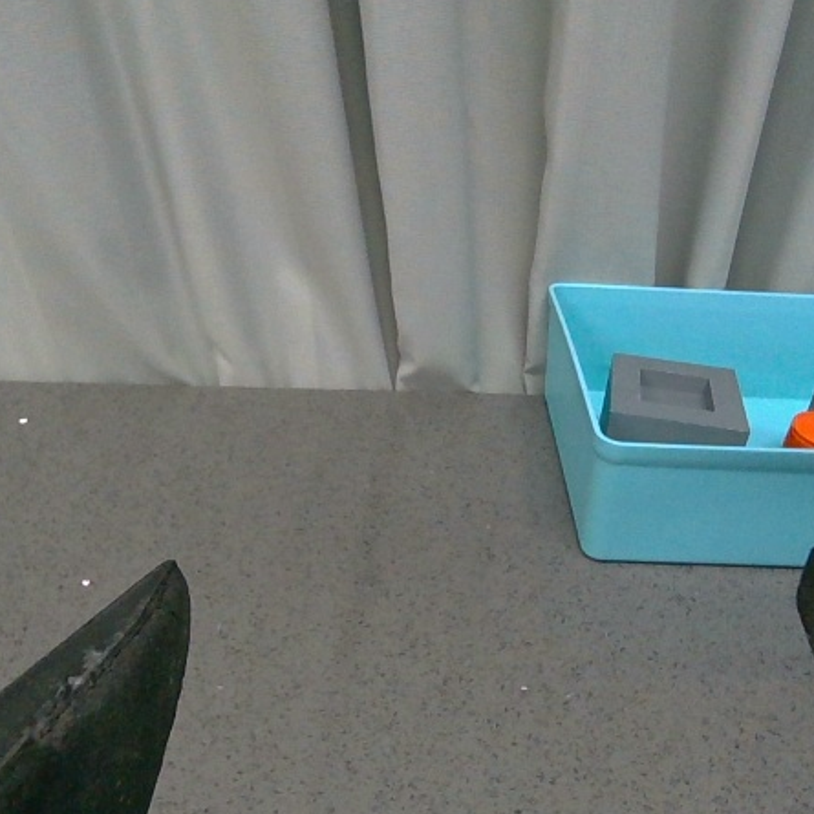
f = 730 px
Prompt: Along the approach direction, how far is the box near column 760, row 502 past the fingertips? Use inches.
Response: 11.6 inches

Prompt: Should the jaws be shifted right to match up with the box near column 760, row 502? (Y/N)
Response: Y

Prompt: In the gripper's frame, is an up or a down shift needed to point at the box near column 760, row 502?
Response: down

